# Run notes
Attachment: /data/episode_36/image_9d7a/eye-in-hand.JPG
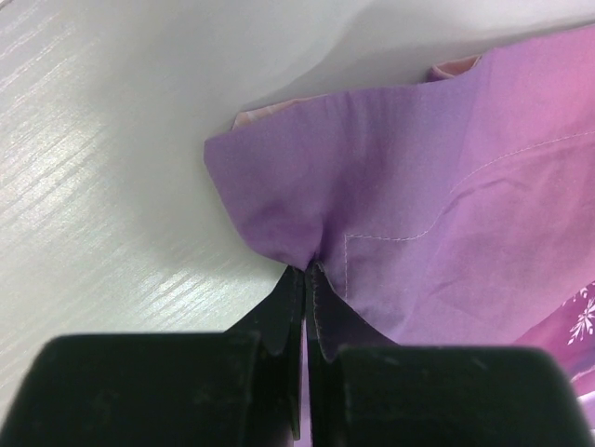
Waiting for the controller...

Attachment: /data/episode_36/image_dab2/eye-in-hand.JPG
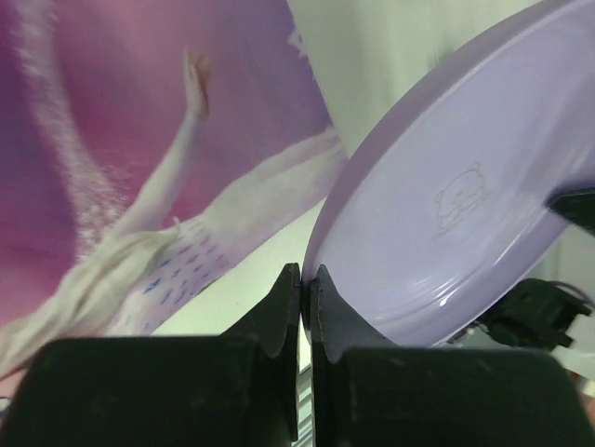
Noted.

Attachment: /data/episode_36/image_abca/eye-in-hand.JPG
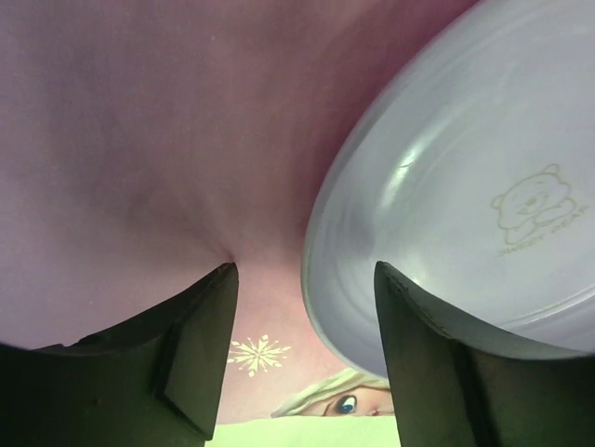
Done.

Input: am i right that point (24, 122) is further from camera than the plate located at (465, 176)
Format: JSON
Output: {"value": false}
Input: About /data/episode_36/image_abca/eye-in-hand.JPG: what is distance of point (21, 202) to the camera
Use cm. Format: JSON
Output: {"value_cm": 12.2}
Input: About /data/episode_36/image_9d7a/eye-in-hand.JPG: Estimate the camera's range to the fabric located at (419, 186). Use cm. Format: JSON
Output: {"value_cm": 14.1}
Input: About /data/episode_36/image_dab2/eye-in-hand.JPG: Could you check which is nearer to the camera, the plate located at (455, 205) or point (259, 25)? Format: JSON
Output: {"value": "plate located at (455, 205)"}
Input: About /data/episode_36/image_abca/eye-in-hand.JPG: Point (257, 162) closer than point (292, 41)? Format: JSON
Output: {"value": false}
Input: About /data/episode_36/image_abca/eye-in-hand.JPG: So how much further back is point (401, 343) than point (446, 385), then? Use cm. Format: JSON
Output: {"value_cm": 3.5}
